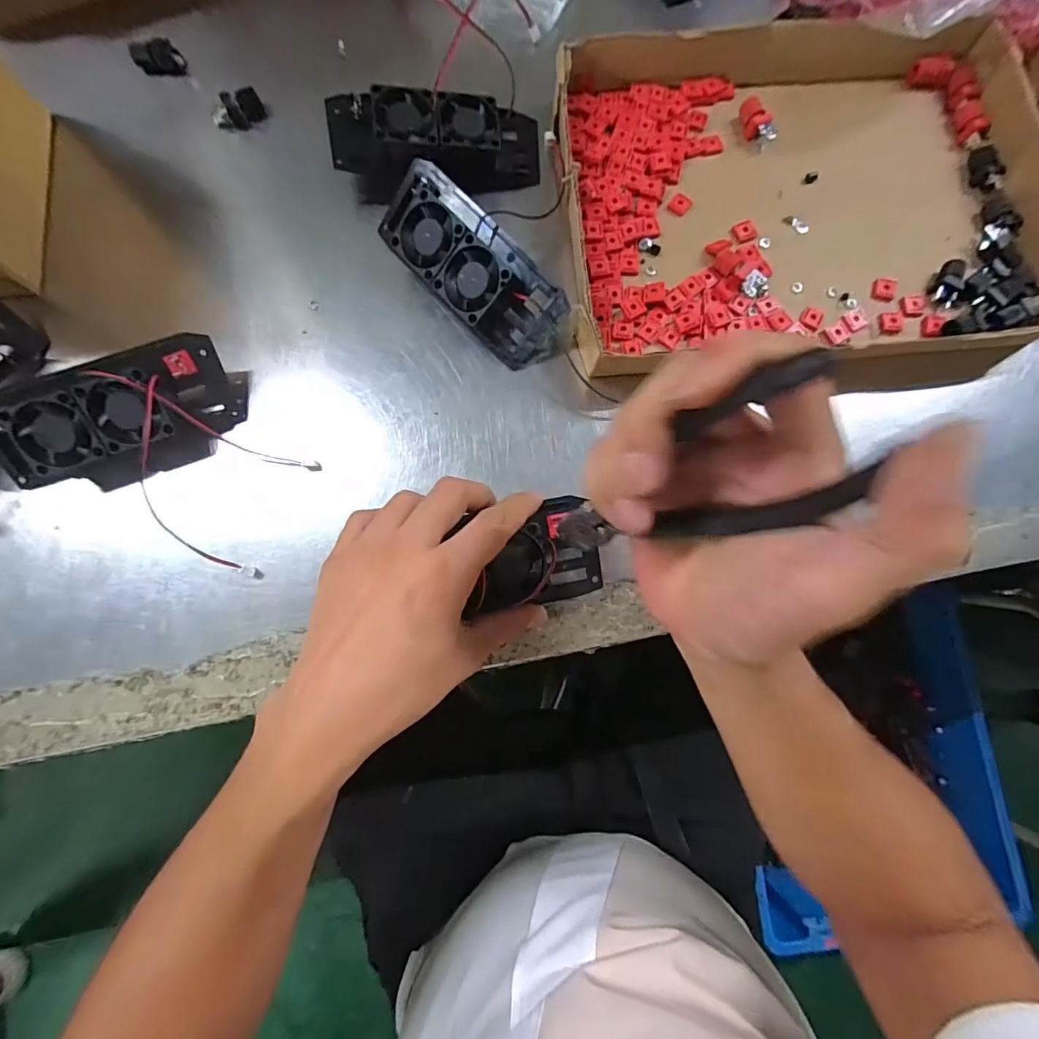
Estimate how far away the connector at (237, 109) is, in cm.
34.0
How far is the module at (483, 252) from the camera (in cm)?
30.4
